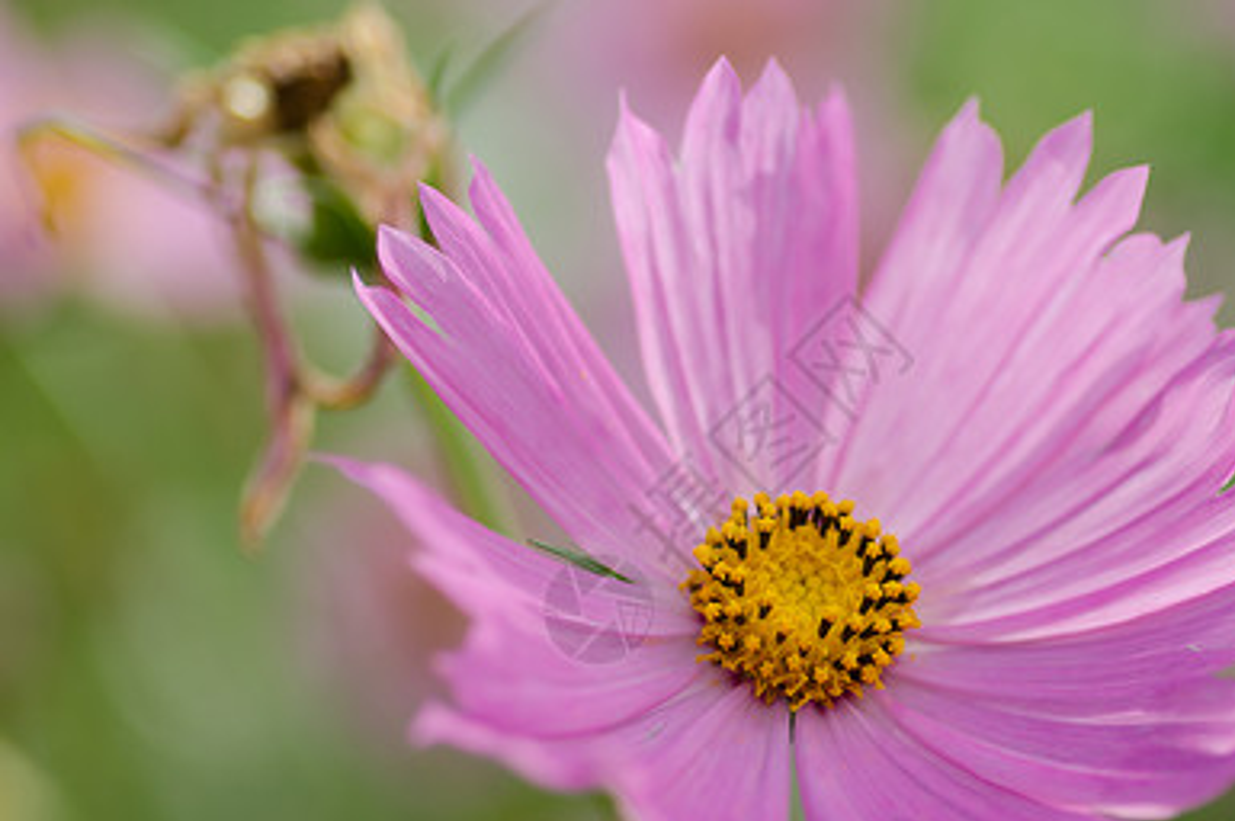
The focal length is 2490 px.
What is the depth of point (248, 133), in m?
0.171
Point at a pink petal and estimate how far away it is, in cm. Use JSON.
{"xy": [1140, 636], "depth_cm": 16.6}
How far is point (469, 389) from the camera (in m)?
0.155
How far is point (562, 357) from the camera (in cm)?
16.4
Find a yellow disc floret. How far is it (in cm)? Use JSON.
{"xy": [803, 598], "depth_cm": 18.4}
